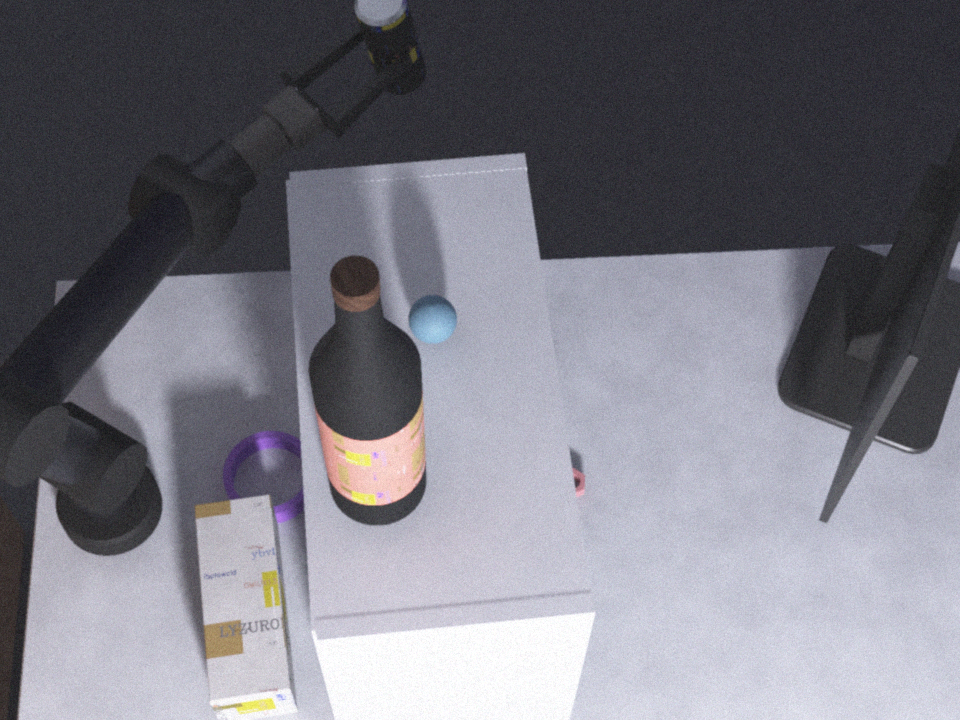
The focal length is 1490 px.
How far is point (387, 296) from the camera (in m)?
1.247
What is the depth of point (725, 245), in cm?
250.6
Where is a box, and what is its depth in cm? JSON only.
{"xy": [244, 609], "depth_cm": 136.5}
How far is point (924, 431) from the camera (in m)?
1.533
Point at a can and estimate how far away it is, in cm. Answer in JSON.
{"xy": [391, 40], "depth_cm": 149.5}
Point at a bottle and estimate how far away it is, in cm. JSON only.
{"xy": [368, 402], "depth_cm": 97.7}
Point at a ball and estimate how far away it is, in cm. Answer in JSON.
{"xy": [432, 319], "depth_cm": 119.3}
